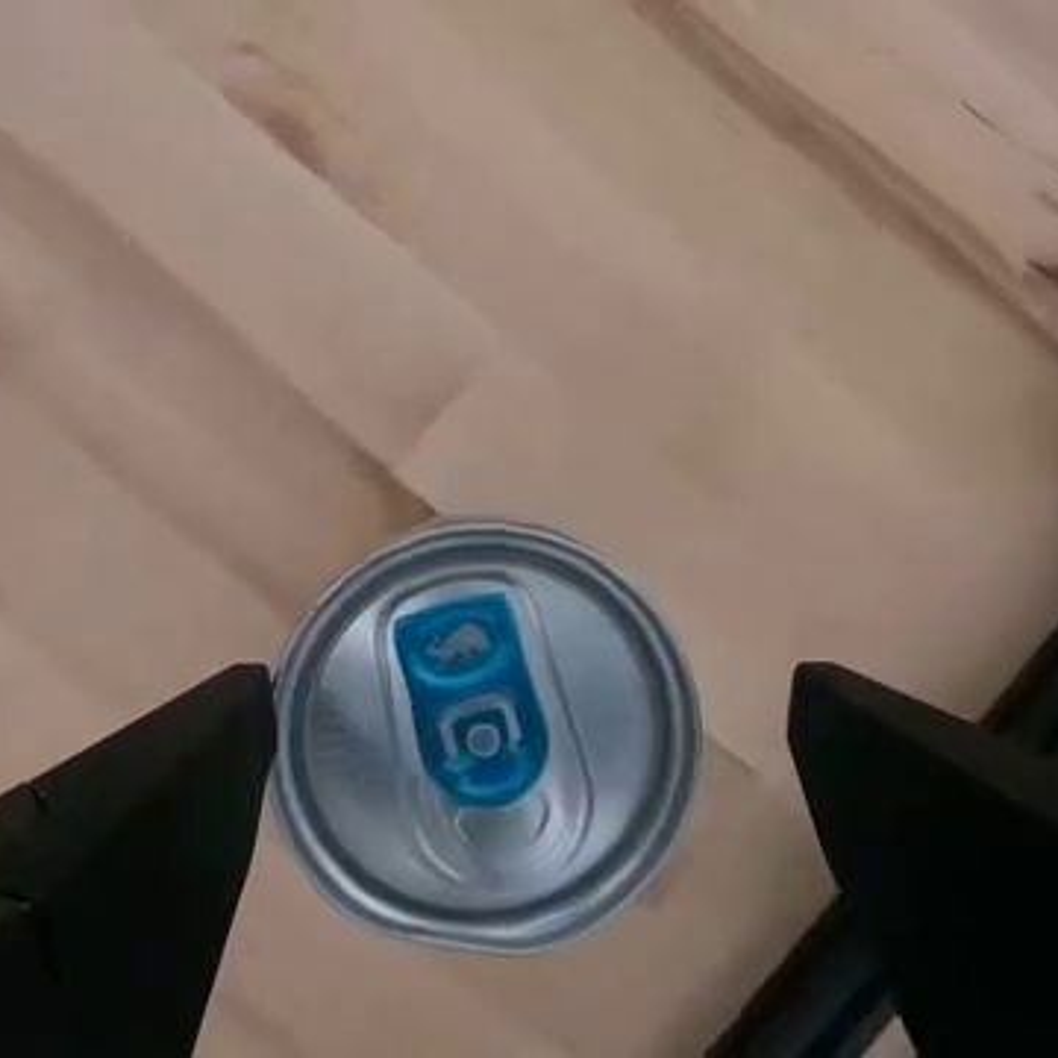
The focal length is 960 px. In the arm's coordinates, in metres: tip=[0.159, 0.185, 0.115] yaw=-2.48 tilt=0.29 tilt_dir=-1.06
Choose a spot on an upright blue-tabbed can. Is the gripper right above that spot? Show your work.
Upright blue-tabbed can: pixel (489, 730)
Going straight down, the gripper lands at: (542, 695)
Gap right in the image ≈ -0.005 m
Gap up in the image ≈ -0.004 m
Image right, in the arm's axes = (cos(yaw), sin(yaw)) = (cos(-2.48), sin(-2.48)) = (-0.789, -0.614)
Image up, in the arm's axes = (-sin(yaw), cos(yaw)) = (0.614, -0.789)
Move = gap right × image right + gap up × image up = -0.005 × (-0.789, -0.614) + (-0.004) × (0.614, -0.789) = (0.001, 0.006) m
New position = tip + move = (0.159, 0.185) + (0.001, 0.006) = (0.160, 0.191) m
Distance to move = √(0.001² + 0.006²) = 0.006 m
Lined up (within 0.02 m)? 0.006 < 0.02, so yes
